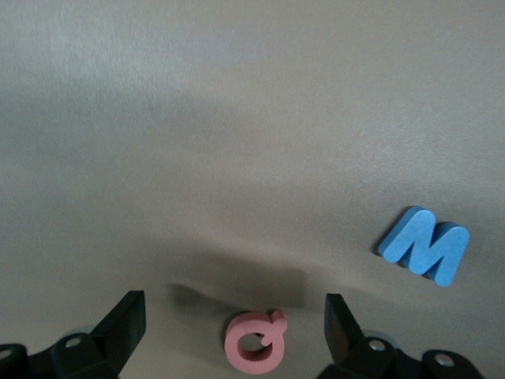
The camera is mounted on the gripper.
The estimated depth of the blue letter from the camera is 6 in.
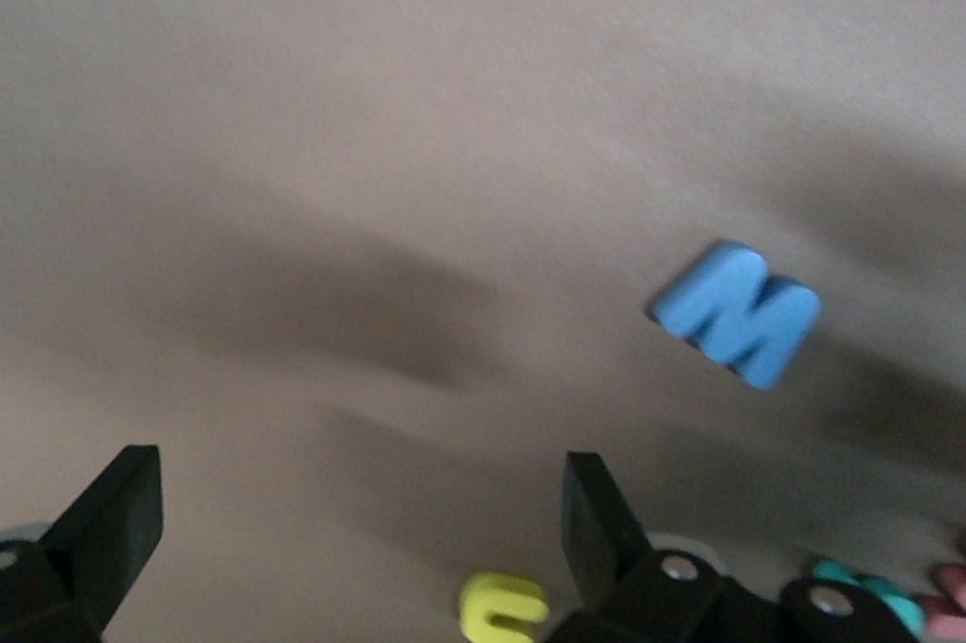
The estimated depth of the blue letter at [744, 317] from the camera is 7 in.
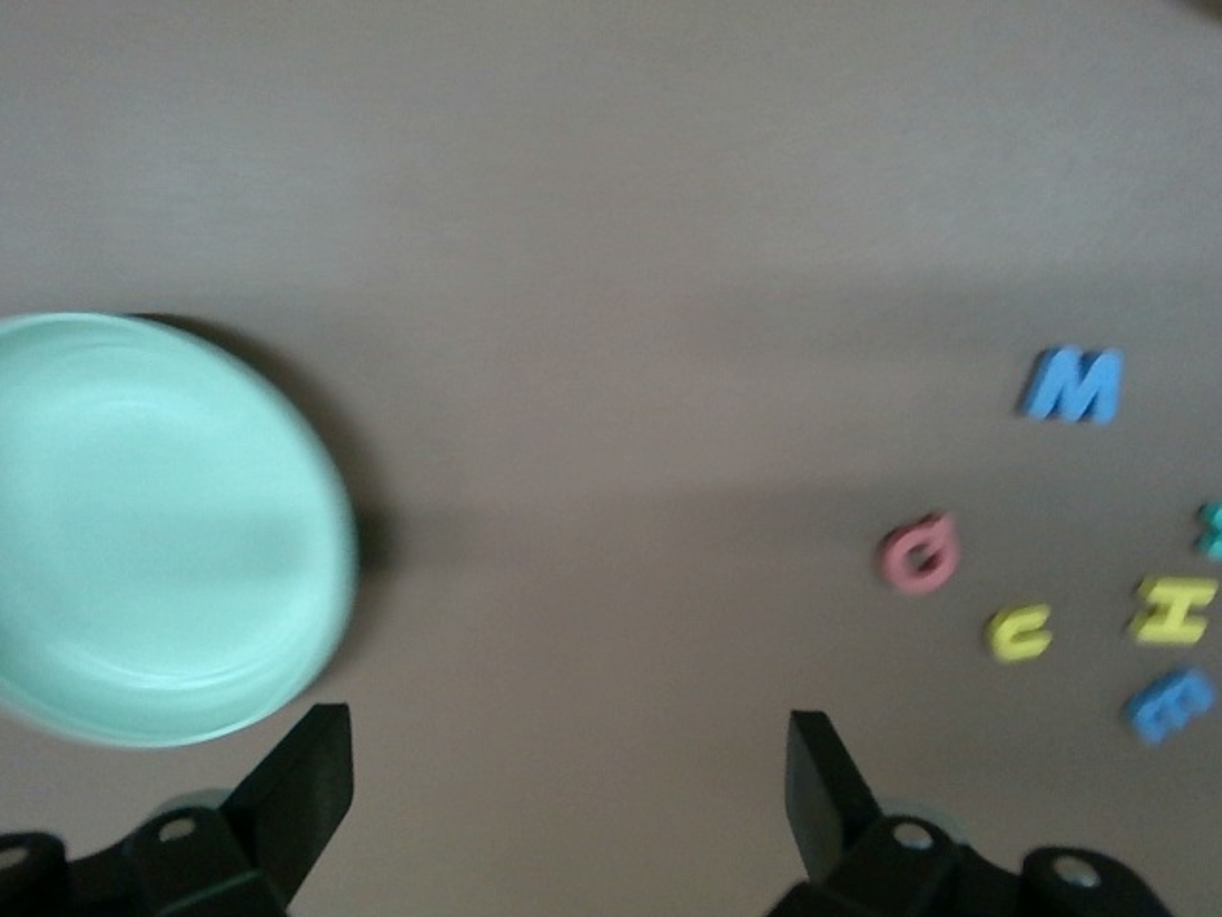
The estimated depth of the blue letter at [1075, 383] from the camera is 13 in.
